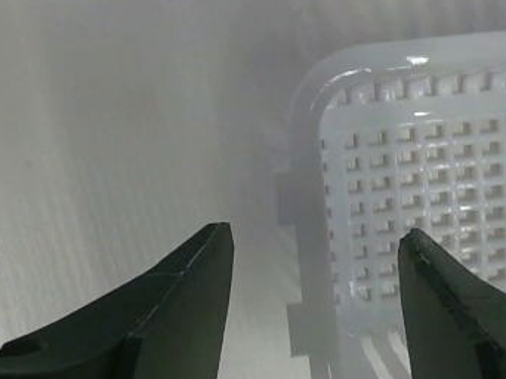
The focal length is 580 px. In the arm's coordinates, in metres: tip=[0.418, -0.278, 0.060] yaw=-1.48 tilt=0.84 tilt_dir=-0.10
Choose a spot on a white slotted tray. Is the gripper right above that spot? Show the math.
White slotted tray: pixel (493, 154)
Where the gripper would land: (289, 224)
Offset right in the image ≈ 0.068 m
Offset up in the image ≈ 0.022 m
Image right, in the arm's axes = (cos(yaw), sin(yaw)) = (cos(-1.48), sin(-1.48)) = (0.091, -0.996)
Image up, in the arm's axes = (-sin(yaw), cos(yaw)) = (0.996, 0.091)
Move = offset right · image right + offset up · image up = 0.068 · (0.091, -0.996) + 0.022 · (0.996, 0.091) = (0.028, -0.066) m
Goal = tip + move = (0.418, -0.278) + (0.028, -0.066) = (0.446, -0.344) m
Distance to move = √(0.028² + (-0.066)²) = 0.072 m
Lined up (within 0.02 m)? 0.072 ≥ 0.02, so no
